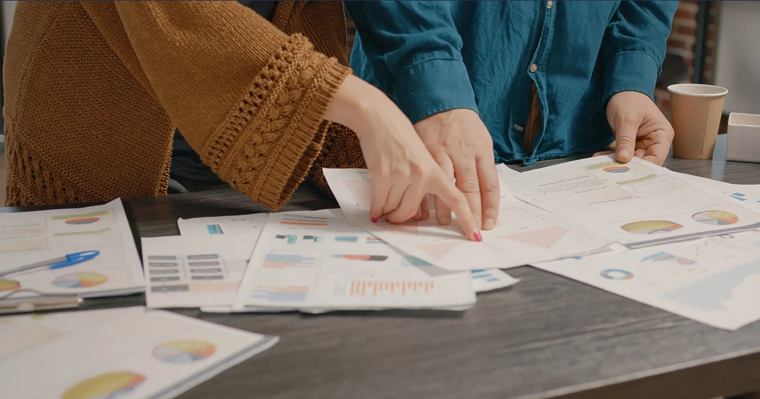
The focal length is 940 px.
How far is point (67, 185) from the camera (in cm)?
97.3
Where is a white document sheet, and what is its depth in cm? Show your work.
Pixel: (451, 242)
Opposite edges: (342, 207), (609, 244)
Size in pixels = √((609 − 342)² + (244 − 207)²) = 270 px
True size ≈ 24.6 cm
Distance from the camera = focal length × true size ÷ size in pixels = 940 × 24.6 ÷ 270 = 85.6 cm
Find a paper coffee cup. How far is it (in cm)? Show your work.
Pixel: (695, 118)
Opposite edges: (692, 159), (698, 84)
Size in pixels = √((698 − 692)² + (159 − 84)²) = 75 px
True size ≈ 9.1 cm
Distance from the camera = focal length × true size ÷ size in pixels = 940 × 9.1 ÷ 75 = 114.1 cm
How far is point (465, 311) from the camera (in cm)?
73.1
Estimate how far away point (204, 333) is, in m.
0.691
